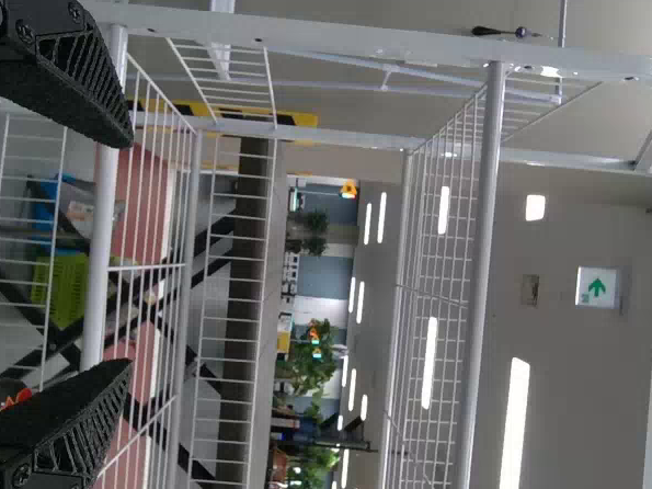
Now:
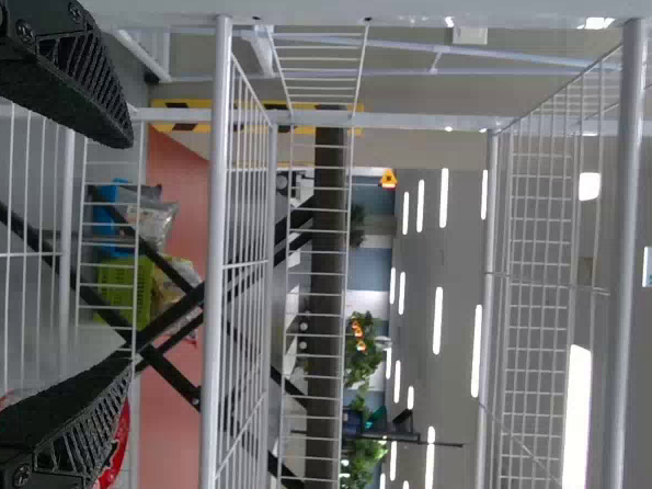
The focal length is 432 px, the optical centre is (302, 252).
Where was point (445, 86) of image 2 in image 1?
[396, 103]
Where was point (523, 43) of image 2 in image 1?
[470, 68]
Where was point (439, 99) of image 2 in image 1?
[391, 115]
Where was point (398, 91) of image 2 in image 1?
[351, 105]
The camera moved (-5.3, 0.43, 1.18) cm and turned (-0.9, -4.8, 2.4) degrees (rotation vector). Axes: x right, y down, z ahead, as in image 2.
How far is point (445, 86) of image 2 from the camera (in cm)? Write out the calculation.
In image 1: (396, 103)
Lens distortion: small
Without the rotation = (396, 103) rotated by (0.9, 4.8, -2.4) degrees = (429, 87)
Disparity in x = 429 − 445 = -16 px
Pixels from centre = 429 − 302 = 127 px
Depth = (focal length × move right − pixels from centre × move ahead) / disparity = (432 × (-5.3) − 127 × 1.18) / (-16) = (-2289.6 − 149.86) / (-16) = -2439.46 / (-16) = 152.5 cm
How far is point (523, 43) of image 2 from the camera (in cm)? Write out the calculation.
In image 1: (470, 68)
Lens distortion: small
Without the rotation = (470, 68) rotated by (0.9, 4.8, -2.4) degrees = (506, 45)
Disparity in x = 506 − 523 = -17 px
Pixels from centre = 506 − 302 = 204 px
Depth = (focal length × move right − pixels from centre × move ahead) / disparity = (432 × (-5.3) − 204 × 1.18) / (-17) = (-2289.6 − 240.72) / (-17) = -2530.32 / (-17) = 148.8 cm
